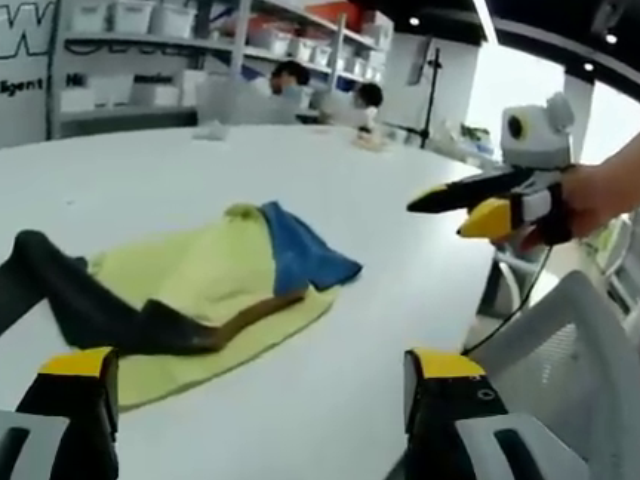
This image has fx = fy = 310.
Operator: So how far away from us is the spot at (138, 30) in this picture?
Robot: 1521mm.
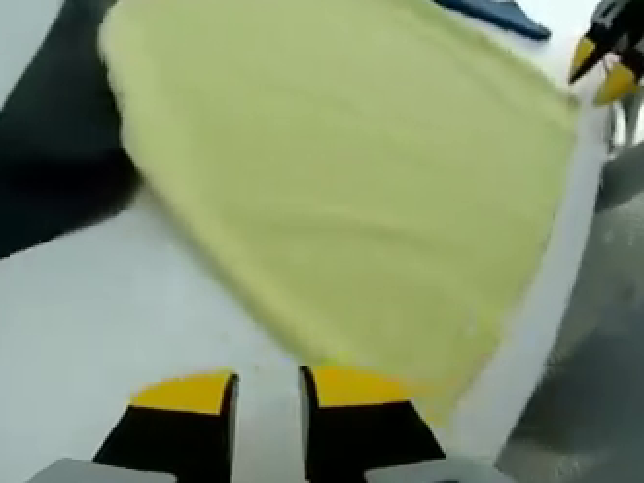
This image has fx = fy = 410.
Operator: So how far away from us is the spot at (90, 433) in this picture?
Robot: 138mm.
